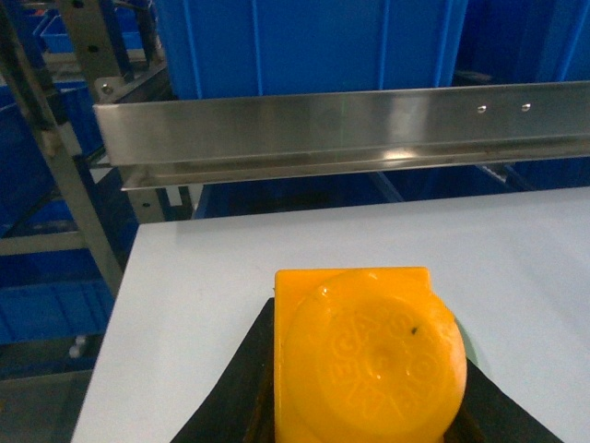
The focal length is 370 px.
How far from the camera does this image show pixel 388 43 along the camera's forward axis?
38.6 cm

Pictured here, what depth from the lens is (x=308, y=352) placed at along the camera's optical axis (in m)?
0.065

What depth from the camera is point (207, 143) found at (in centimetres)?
41.2

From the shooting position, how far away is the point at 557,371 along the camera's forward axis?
0.348 m

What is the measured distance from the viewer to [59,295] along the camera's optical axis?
853 millimetres

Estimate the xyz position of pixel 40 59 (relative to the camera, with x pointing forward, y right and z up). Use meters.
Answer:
(0.462, -0.329, 0.215)

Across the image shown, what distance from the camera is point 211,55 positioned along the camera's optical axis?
37.2cm

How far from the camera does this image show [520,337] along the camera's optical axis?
1.237ft

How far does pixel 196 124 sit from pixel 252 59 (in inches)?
3.51

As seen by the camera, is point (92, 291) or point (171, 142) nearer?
point (171, 142)

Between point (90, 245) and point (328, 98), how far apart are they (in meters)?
0.477

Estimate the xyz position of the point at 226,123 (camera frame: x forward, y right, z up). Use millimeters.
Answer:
(401, -83, 116)

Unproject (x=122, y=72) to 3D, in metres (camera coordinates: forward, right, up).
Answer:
(0.477, -0.234, 0.205)

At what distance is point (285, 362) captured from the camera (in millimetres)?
67

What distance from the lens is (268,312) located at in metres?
0.080

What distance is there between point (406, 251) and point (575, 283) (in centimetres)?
19.6

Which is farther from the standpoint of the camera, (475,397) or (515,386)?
(515,386)

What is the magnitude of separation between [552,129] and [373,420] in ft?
1.749

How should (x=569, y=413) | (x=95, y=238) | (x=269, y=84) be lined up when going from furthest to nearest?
(x=95, y=238), (x=269, y=84), (x=569, y=413)

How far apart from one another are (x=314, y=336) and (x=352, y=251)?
1.348 feet

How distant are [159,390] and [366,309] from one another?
332 mm

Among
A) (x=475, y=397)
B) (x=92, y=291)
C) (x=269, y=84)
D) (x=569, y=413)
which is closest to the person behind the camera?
(x=475, y=397)

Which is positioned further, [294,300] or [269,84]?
[269,84]
